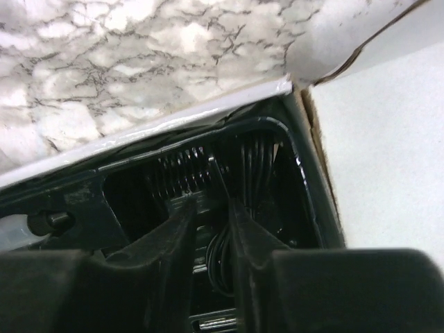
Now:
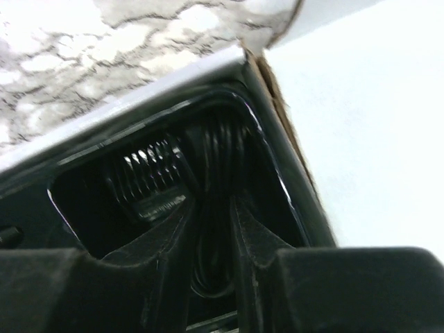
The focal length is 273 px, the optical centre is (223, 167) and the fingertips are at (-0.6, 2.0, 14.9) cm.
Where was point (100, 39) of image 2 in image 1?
[112, 8]
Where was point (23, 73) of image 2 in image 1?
[39, 39]
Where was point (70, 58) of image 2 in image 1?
[83, 26]
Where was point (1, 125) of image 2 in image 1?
[19, 90]
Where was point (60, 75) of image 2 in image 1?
[74, 43]
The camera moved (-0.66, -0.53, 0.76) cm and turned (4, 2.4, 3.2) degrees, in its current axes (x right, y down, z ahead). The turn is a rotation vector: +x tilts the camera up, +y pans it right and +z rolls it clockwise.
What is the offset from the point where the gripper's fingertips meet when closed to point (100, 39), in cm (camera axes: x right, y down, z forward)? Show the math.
Same point in image 1: (112, 8)
Lens distortion: small
Corrected for the turn = (112, 8) rotated by (-4, -2.4, -3.2) degrees = (95, 36)
Disparity in x = 95 - 100 = -5 px, too small to triangulate
Estimated depth ≈ 15.4 cm
Right of the camera ≈ -7.0 cm
Down from the camera ≈ -7.4 cm
From the fingertips = (right, down, depth) - fingertips = (-7.0, -7.4, 15.4) - (-0.6, 2.0, 14.9) = (-6.4, -9.4, 0.5) cm
Between the fingers? no
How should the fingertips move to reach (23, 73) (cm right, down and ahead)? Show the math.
Same point in image 1: (39, 39)
Lens distortion: small
Corrected for the turn = (39, 39) rotated by (-4, -2.4, -3.2) degrees = (21, 69)
Disparity in y = 69 - 73 = -4 px, too small to triangulate
Estimated depth ≈ 16.0 cm
Right of the camera ≈ -11.9 cm
Down from the camera ≈ -5.6 cm
From the fingertips = (right, down, depth) - fingertips = (-11.9, -5.6, 16.0) - (-0.6, 2.0, 14.9) = (-11.3, -7.6, 1.1) cm
Between the fingers? no
